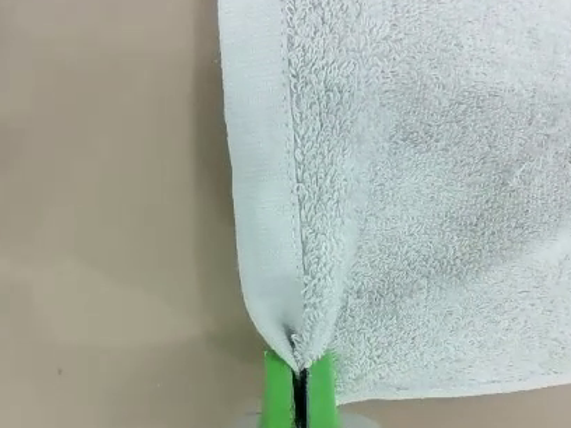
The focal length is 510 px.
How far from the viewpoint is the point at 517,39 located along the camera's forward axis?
0.12 metres

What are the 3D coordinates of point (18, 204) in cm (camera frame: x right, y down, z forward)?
(-8.6, -0.4, 14.9)

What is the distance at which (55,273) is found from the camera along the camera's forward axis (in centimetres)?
15.7

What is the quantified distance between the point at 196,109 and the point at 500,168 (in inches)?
3.46

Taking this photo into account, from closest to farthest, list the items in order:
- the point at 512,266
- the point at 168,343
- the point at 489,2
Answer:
1. the point at 489,2
2. the point at 512,266
3. the point at 168,343

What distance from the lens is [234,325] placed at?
0.541ft

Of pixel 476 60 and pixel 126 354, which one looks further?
pixel 126 354

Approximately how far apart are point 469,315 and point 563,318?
0.122 ft

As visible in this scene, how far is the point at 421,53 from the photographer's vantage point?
0.13 metres

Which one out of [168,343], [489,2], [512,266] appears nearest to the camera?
[489,2]

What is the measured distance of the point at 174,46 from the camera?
13.5cm

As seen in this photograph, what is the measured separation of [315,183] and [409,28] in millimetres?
49

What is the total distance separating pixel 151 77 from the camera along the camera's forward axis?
13.8 cm

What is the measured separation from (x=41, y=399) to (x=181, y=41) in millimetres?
144

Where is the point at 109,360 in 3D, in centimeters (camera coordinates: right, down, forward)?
(-6.3, 5.2, 16.8)

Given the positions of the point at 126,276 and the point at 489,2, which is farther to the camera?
the point at 126,276

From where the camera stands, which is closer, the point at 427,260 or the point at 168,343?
the point at 427,260

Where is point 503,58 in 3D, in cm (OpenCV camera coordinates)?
(6.0, -4.4, 12.7)

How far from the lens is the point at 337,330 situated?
14.7 centimetres

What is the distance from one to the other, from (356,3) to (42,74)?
0.302 feet

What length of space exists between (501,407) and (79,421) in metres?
0.17

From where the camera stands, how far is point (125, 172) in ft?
0.48

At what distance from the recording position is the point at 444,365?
0.16m
